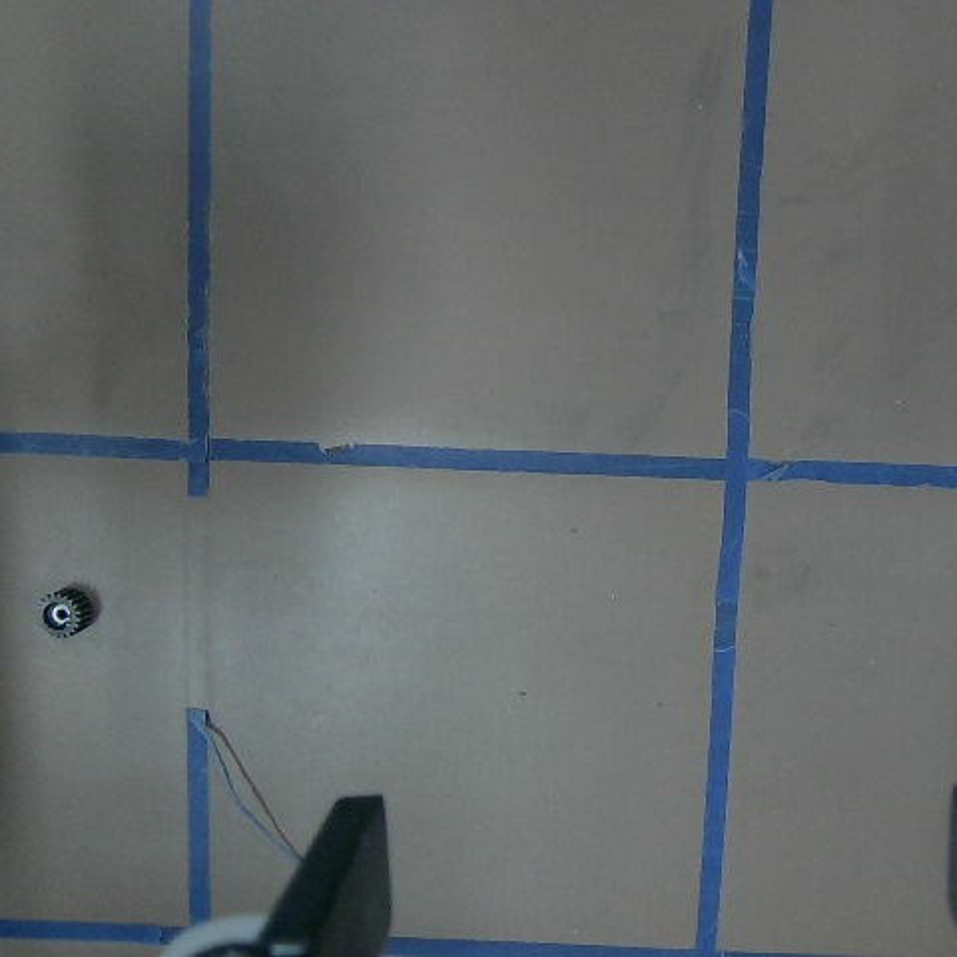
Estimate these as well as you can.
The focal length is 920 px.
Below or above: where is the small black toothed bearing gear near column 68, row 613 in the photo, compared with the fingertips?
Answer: above
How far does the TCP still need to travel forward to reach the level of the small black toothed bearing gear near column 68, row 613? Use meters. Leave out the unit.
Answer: 0.266
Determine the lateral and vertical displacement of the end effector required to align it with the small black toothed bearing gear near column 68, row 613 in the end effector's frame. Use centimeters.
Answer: 25.7 to the left; 2.9 down
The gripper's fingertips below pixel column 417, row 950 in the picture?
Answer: no
